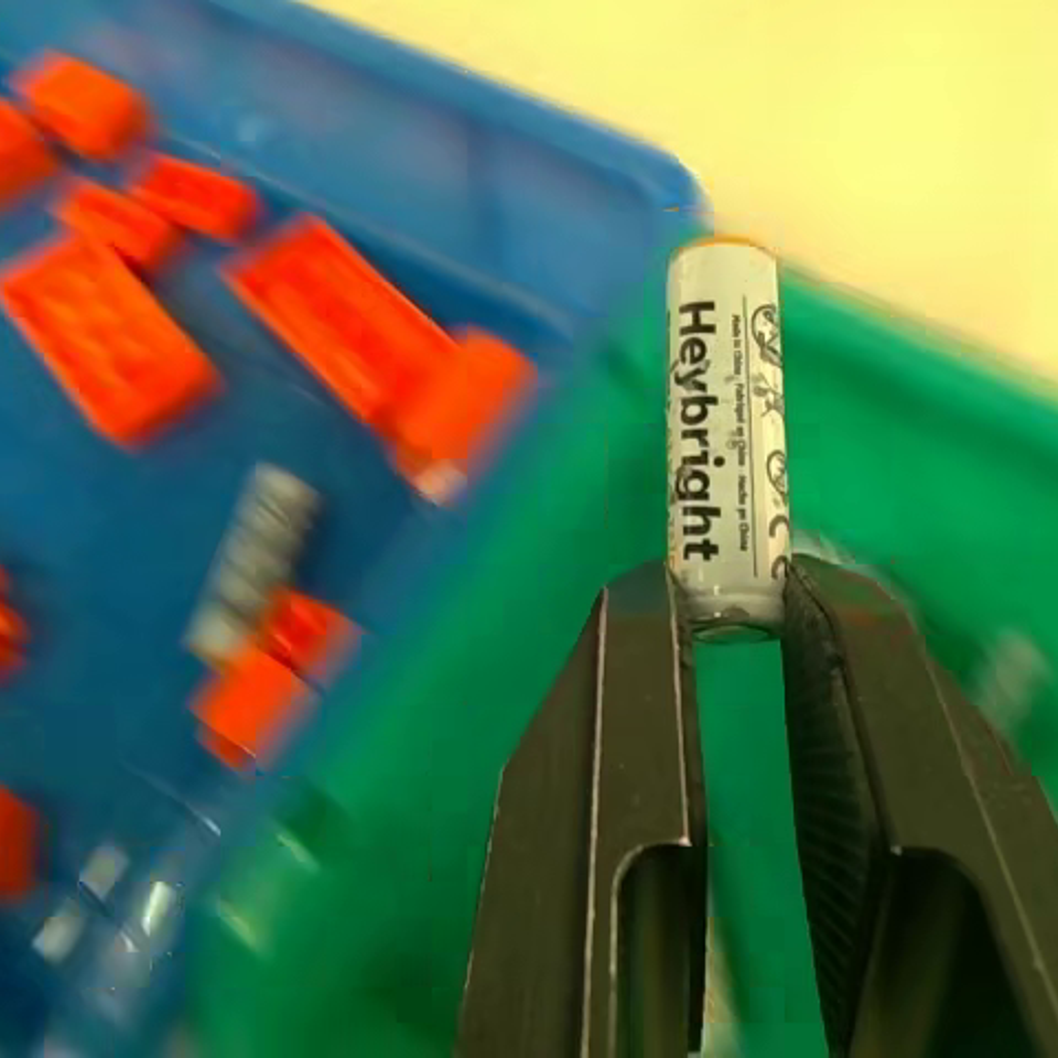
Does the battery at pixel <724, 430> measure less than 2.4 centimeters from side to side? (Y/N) Y.
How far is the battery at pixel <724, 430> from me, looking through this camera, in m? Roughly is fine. About 0.10 meters.
